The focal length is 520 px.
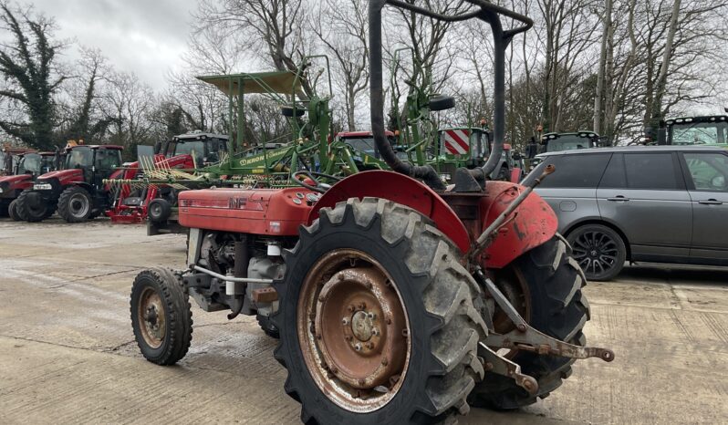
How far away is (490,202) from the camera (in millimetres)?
2900

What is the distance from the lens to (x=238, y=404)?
10.5 ft

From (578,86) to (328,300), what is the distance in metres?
25.0

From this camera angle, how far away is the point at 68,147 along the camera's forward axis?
18.8 m

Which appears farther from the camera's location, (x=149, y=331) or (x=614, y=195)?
(x=614, y=195)

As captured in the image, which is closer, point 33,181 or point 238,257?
point 238,257

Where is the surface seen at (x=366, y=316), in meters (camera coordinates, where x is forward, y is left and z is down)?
(2.41, -0.01, 0.48)

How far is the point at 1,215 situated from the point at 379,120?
22.3 metres

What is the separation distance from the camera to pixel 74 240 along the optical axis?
12.4m

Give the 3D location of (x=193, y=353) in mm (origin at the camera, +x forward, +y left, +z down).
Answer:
(4180, 1378, 1142)

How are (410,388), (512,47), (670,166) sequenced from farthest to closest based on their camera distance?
(512,47), (670,166), (410,388)

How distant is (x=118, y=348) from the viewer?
429 centimetres

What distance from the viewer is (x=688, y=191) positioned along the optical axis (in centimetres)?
674

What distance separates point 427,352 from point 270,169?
8.82 m

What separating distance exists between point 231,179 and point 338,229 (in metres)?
9.48

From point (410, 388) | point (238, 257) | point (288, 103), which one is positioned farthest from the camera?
point (288, 103)

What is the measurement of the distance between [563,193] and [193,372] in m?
5.70

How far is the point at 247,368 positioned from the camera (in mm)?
3816

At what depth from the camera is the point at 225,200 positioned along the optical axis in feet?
12.6

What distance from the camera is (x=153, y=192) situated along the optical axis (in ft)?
46.2

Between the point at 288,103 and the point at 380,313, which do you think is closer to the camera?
the point at 380,313

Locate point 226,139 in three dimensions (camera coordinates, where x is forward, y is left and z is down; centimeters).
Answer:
(1720, 458, -245)

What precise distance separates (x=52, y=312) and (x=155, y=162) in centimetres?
797
